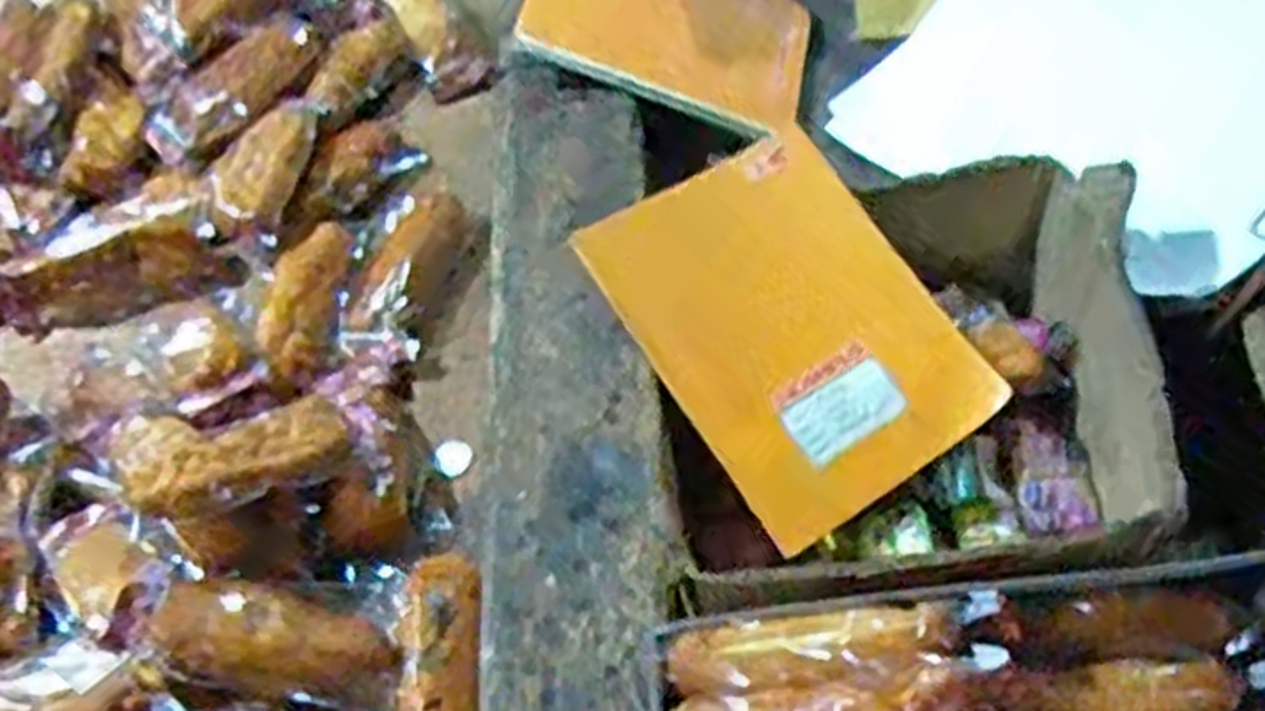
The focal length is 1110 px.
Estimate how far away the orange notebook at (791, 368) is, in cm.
62.0
